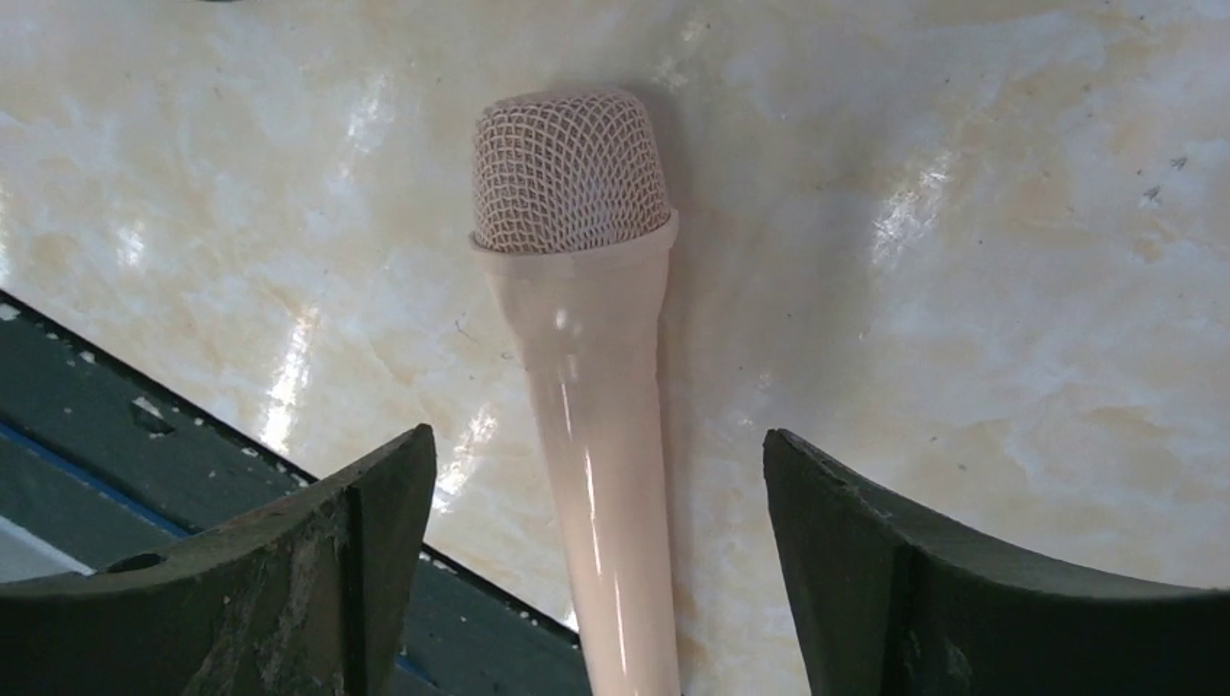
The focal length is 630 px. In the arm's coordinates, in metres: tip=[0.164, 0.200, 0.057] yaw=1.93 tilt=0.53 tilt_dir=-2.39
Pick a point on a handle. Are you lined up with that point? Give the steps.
Handle: at (596, 493)
Going straight down, the gripper lands at: (610, 415)
Offset right in the picture ~ -0.005 m
Offset up in the picture ~ -0.027 m
Picture right, in the arm's axes = (cos(yaw), sin(yaw)) = (cos(1.93), sin(1.93)) = (-0.352, 0.936)
Picture up, in the arm's axes = (-sin(yaw), cos(yaw)) = (-0.936, -0.352)
Move = offset right * picture right + offset up * picture up = -0.005 * (-0.352, 0.936) + (-0.027) * (-0.936, -0.352) = (0.027, 0.005) m
Goal = tip + move = (0.164, 0.200) + (0.027, 0.005) = (0.191, 0.205) m
Distance to move = sqrt(0.027**2 + 0.005**2) = 0.027 m
Lined up (within 0.02 m)? 0.027 >= 0.02, so no
